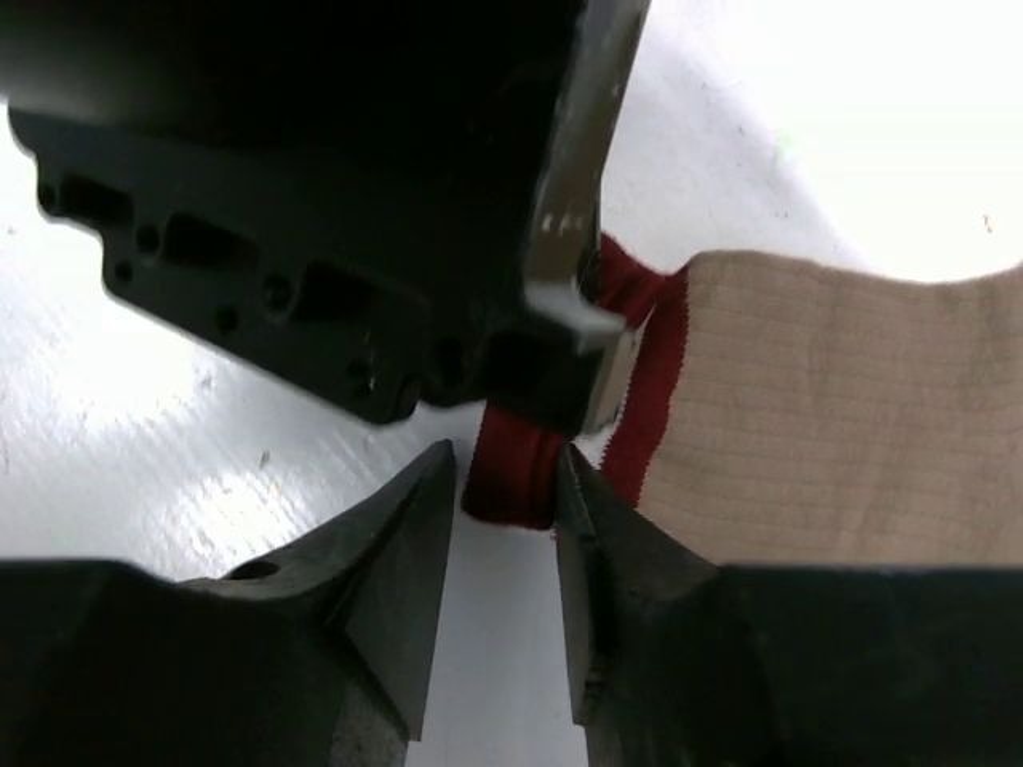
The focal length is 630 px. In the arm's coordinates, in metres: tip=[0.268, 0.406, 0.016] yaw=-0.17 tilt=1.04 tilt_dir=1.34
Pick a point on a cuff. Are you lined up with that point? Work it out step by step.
Cuff: pixel (515, 464)
Spot straight below the gripper: (502, 458)
Gap right in the image ≈ 0.002 m
Gap up in the image ≈ -0.002 m
Image right, in the arm's axes = (cos(yaw), sin(yaw)) = (cos(-0.17), sin(-0.17)) = (0.986, -0.169)
Image up, in the arm's axes = (-sin(yaw), cos(yaw)) = (0.169, 0.986)
Move = gap right × image right + gap up × image up = 0.002 × (0.986, -0.169) + (-0.002) × (0.169, 0.986) = (0.002, -0.002) m
New position = tip + move = (0.268, 0.406) + (0.002, -0.002) = (0.270, 0.404) m
Length of the move = √(0.002² + (-0.002)²) = 0.003 m
Lined up (within 0.02 m)? 0.003 < 0.02, so yes
